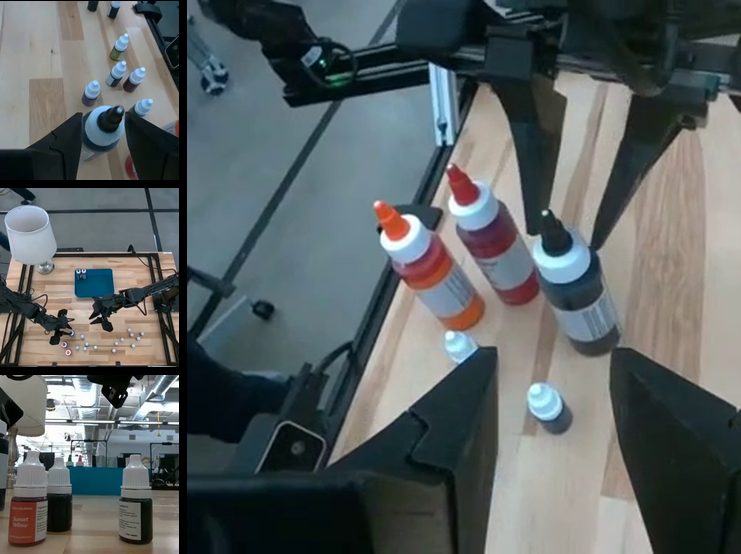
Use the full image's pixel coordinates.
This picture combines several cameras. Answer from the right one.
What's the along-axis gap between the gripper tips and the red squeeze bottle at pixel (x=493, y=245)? 19.8 cm
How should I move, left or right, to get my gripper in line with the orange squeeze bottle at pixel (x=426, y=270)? left
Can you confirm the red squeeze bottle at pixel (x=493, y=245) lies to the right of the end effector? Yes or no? no
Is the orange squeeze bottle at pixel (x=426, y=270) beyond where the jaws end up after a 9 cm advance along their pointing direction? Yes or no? yes
